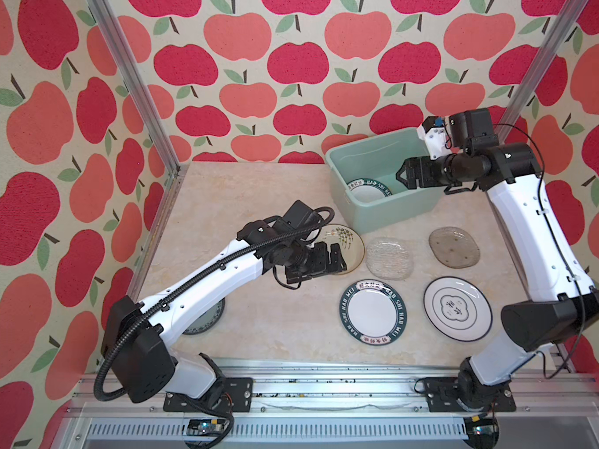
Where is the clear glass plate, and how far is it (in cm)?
(390, 258), 98.8 cm
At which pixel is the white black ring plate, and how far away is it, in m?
(447, 299), 0.897 m
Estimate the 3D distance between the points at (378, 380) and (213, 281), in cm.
54.3
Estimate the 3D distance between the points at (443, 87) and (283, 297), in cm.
81.8
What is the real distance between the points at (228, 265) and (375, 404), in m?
0.53
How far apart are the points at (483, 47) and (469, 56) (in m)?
0.04
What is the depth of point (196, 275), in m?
0.47
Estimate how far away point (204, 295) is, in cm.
46.0
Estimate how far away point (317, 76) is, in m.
1.00
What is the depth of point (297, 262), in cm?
63.9
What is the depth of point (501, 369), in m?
0.59
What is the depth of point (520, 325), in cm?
48.2
